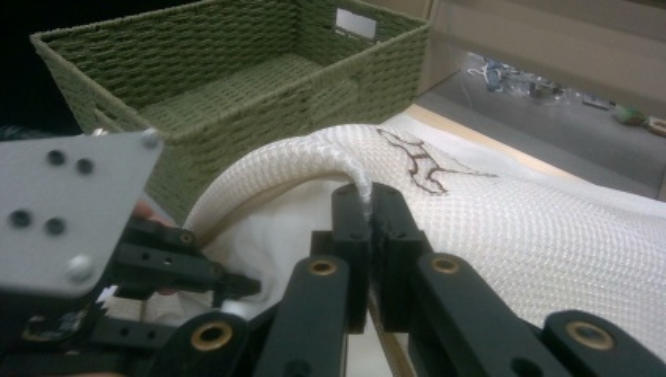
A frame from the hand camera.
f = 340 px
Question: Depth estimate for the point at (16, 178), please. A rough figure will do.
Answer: Around 3 inches

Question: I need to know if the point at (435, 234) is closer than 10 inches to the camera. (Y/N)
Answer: Y

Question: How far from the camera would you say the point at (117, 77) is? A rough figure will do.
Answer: Around 16 inches

